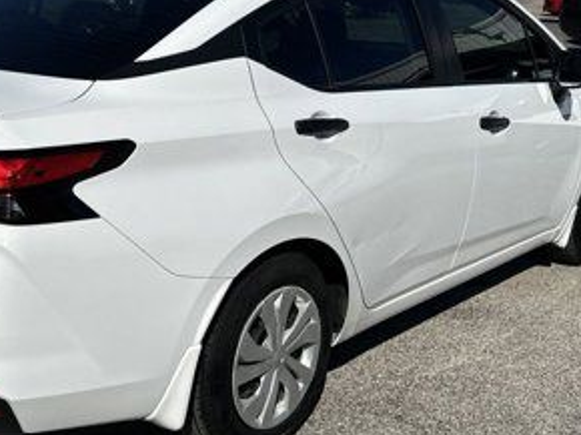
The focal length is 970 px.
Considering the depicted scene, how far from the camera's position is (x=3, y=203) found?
91.1 inches

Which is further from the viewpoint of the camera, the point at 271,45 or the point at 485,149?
the point at 485,149

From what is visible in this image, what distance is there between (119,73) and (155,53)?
0.56 feet

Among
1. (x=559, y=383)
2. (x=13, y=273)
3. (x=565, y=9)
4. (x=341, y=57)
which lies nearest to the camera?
(x=13, y=273)

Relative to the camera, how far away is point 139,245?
8.30ft

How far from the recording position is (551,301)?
16.3 ft

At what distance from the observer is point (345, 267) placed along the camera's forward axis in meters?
3.32

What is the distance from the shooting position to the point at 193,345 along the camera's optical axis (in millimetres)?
2778

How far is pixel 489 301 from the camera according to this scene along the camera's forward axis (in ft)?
16.1

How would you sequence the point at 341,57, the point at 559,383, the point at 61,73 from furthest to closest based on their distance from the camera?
the point at 559,383, the point at 341,57, the point at 61,73

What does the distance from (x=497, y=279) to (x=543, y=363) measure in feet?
3.58

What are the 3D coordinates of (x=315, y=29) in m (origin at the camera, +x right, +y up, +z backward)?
(0.08, 0.63, -3.29)

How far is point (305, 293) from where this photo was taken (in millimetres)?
3165

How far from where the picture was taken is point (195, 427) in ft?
9.73

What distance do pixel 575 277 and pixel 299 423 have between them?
2549 millimetres

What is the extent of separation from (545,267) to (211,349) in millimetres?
3129

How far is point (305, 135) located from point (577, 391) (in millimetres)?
1681

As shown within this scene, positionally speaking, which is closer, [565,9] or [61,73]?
[61,73]

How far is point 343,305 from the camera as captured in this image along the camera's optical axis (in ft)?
11.3

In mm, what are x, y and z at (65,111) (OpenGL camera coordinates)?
(-579, 273, -2458)

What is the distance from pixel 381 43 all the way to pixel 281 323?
1.16 m

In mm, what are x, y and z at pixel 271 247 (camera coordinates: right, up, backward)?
(-59, -91, -2927)

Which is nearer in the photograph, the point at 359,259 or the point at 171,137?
the point at 171,137
